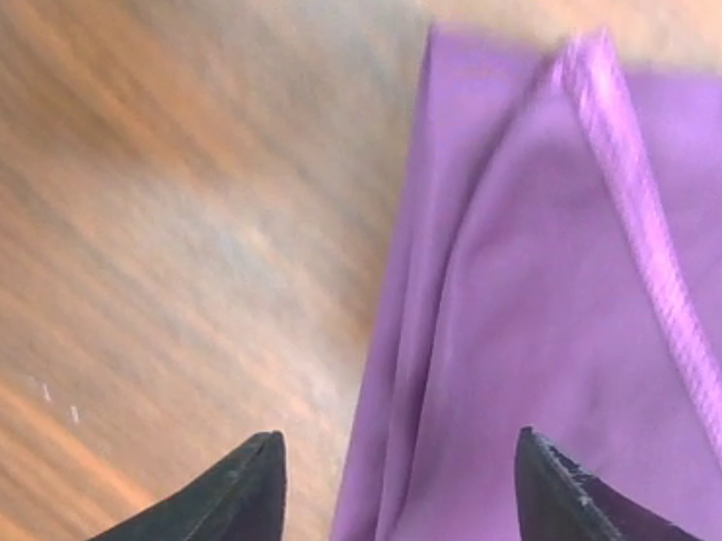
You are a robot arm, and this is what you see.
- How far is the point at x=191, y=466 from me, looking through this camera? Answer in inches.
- Looks like 8.6 in.
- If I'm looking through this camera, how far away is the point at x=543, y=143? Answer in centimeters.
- I'd say 18.7 cm.
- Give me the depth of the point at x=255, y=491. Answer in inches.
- The camera is 4.5 in from the point at x=255, y=491.
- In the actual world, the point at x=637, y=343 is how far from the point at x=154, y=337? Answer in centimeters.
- Close to 12.9 cm.
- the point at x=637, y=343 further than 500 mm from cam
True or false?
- False.
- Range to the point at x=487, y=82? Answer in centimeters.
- The depth is 18.7 cm.
